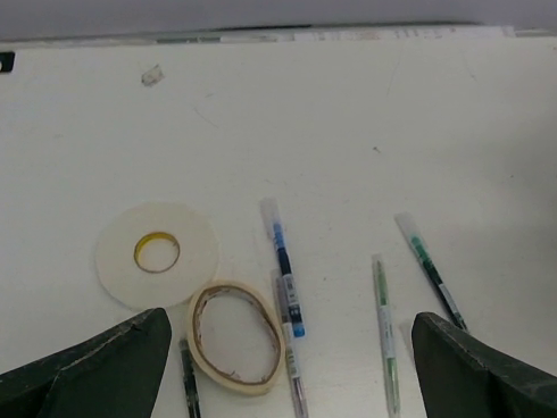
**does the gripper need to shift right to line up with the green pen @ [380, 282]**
Yes.

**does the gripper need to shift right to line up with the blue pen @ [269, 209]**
No.

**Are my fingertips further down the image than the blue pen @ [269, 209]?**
Yes.

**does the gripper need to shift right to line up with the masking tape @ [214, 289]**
No.

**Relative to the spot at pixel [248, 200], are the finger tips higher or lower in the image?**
Lower.

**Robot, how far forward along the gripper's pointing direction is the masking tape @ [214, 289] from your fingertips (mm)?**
156

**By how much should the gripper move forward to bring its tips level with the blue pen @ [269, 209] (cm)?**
24.5

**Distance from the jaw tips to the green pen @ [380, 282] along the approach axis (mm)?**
175

